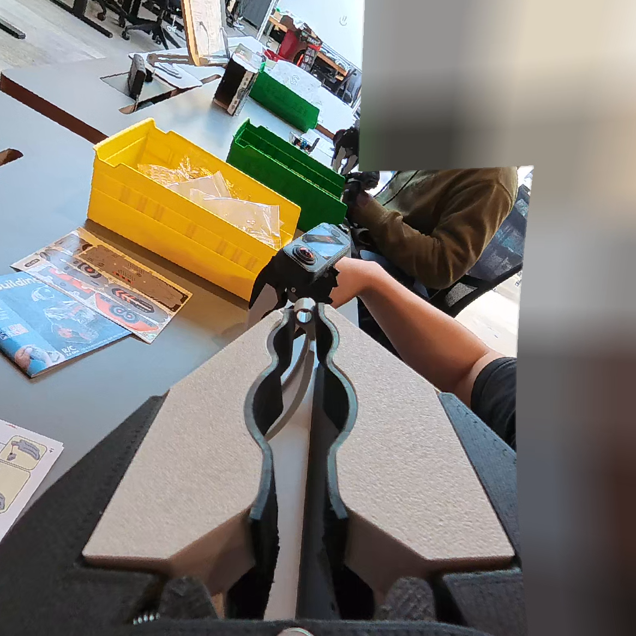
Let me know the depth of the yellow bin @ (147, 201). Use m. A rough figure will do.
0.59
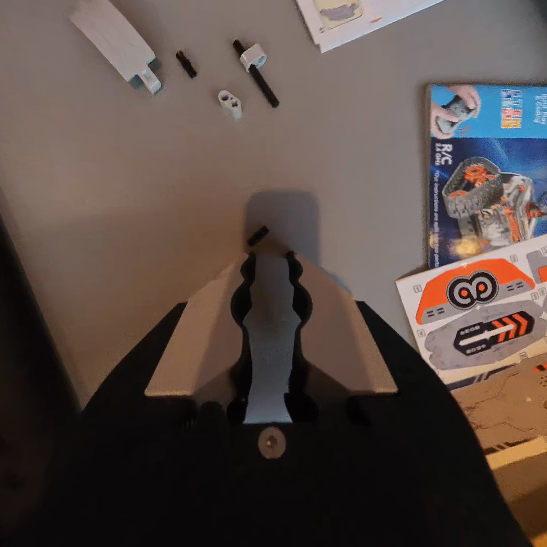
Let me know the depth of the black axle @ (263, 86). Use m. A rough figure will do.
0.15
